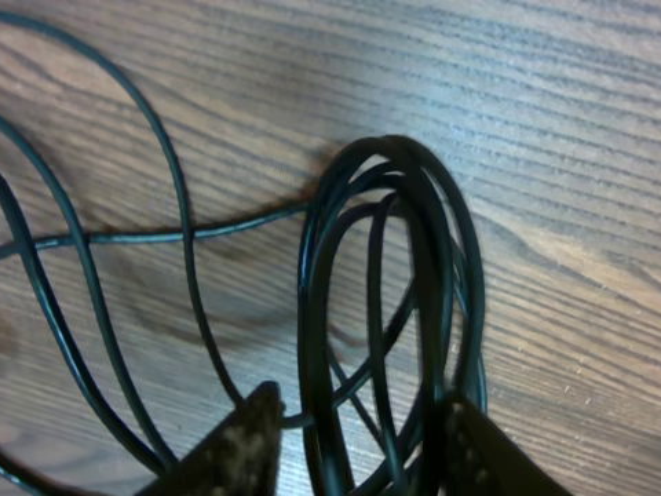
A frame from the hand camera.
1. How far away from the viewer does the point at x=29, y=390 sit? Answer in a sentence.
The camera is 20.3 cm from the point at x=29, y=390.
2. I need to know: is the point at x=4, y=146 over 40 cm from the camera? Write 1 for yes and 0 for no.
0
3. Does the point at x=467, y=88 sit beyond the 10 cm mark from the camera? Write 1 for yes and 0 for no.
1
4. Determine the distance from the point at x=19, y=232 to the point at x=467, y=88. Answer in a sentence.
I get 18.5 cm.
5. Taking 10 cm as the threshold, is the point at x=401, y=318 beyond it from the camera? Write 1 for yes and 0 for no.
1
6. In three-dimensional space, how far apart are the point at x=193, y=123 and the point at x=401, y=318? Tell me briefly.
Just about 11.4 cm.
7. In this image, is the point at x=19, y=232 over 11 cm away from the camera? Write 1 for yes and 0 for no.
1
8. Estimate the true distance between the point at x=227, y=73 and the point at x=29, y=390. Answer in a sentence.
I get 16.0 cm.
